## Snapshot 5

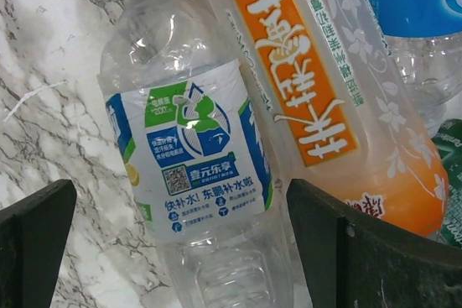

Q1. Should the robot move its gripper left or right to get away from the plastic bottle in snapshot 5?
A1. left

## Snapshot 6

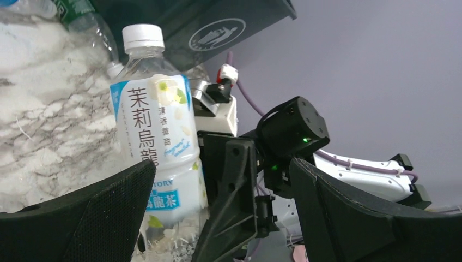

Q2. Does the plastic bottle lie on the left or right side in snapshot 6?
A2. left

